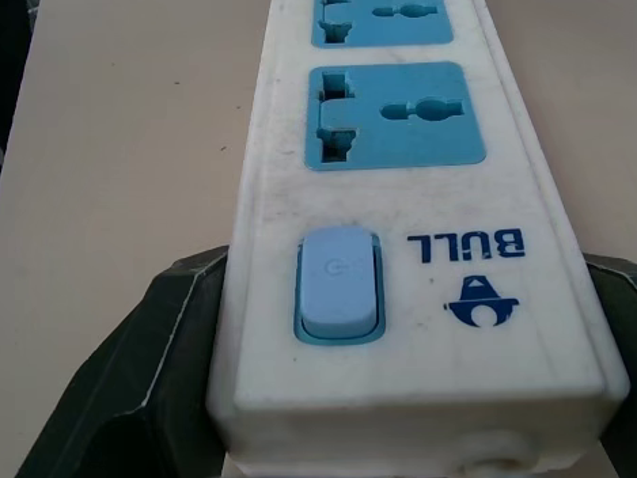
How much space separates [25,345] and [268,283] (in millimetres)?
79

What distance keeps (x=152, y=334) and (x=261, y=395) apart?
1.6 centimetres

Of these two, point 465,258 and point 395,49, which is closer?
point 465,258

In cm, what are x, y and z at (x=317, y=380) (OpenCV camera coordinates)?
(0.0, 1.8, 6.9)

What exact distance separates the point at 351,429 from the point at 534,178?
50mm

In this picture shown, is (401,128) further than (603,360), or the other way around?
(401,128)

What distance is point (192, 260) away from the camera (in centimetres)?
9.0

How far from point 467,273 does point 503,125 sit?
0.04m

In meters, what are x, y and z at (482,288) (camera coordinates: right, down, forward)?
(0.023, 0.007, 0.075)

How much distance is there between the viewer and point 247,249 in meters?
0.08

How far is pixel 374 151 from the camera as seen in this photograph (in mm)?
95

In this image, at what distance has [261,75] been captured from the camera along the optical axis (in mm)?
117

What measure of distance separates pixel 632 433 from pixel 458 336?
1.02 inches

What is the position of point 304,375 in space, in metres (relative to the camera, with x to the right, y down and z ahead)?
(-0.002, 0.017, 0.070)

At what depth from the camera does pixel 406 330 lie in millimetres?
72

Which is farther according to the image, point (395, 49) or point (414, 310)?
point (395, 49)

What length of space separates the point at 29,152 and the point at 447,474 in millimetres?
155

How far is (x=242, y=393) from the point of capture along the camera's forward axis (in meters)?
0.07

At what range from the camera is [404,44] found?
11.7 centimetres

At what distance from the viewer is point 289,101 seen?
0.354 feet

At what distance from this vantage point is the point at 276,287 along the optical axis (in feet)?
0.26
